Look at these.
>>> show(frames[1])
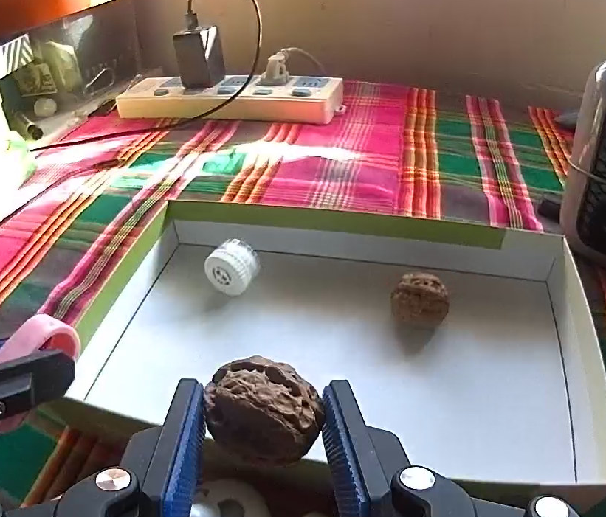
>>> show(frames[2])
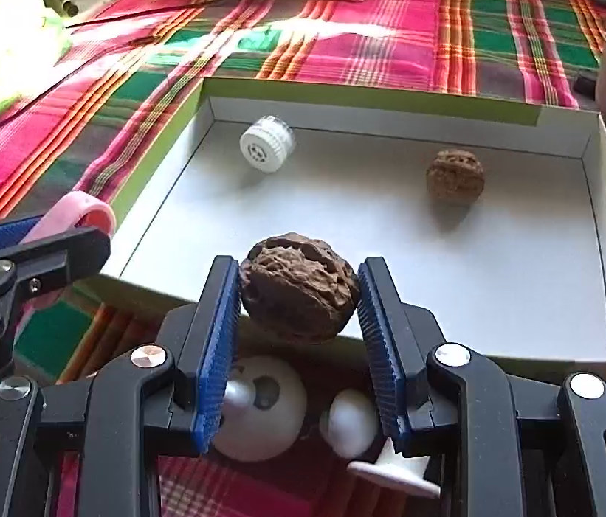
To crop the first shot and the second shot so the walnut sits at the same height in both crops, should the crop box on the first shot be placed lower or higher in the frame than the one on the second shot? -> lower
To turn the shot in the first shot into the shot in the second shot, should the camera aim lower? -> yes
